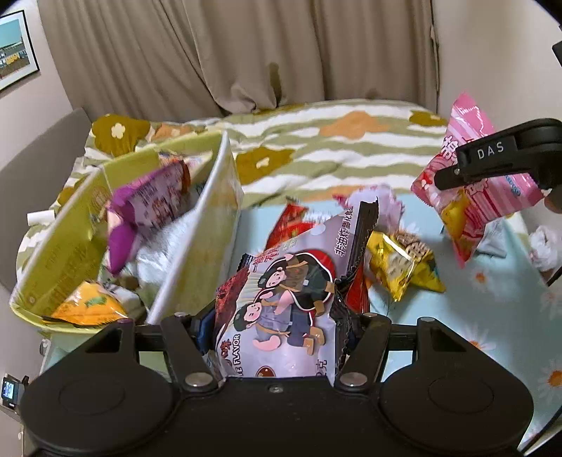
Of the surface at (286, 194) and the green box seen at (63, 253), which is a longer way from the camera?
surface at (286, 194)
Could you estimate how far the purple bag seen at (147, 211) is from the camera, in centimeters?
24.5
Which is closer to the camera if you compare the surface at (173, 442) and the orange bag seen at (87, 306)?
surface at (173, 442)
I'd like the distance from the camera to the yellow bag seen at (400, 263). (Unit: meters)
0.228
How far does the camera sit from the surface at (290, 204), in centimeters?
32.7
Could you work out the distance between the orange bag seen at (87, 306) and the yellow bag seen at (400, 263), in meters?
0.314
